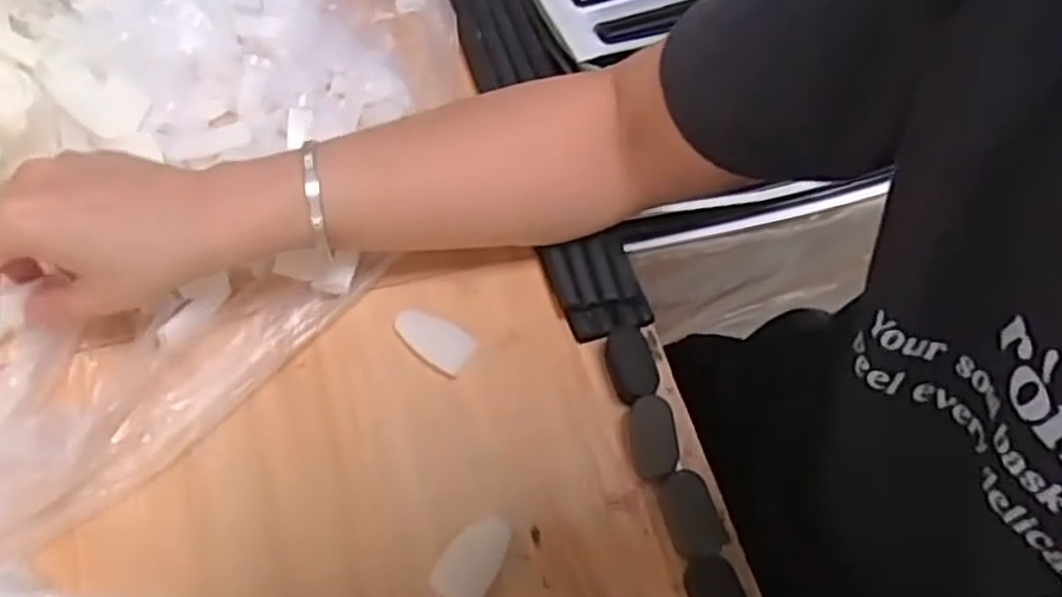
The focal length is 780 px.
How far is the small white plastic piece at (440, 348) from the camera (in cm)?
39.6
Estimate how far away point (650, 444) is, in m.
0.361
